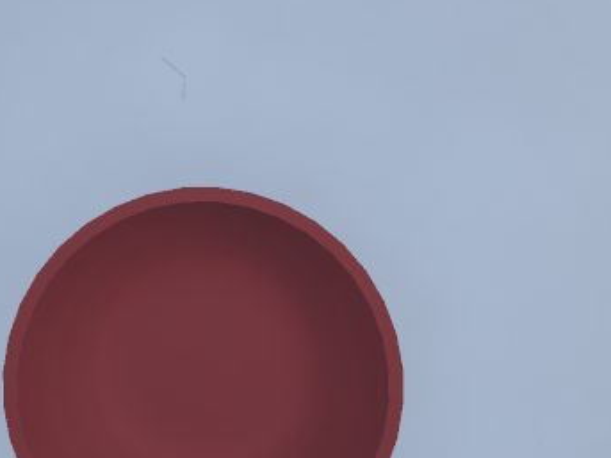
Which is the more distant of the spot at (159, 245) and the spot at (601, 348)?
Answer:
the spot at (601, 348)
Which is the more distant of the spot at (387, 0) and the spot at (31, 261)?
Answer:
the spot at (387, 0)
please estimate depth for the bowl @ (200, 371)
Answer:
11.6 cm
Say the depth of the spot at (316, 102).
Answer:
12.8 cm
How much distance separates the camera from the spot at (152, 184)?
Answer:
11.9 cm
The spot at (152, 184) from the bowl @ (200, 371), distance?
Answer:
4.9 cm
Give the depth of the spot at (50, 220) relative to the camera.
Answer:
11.3 cm
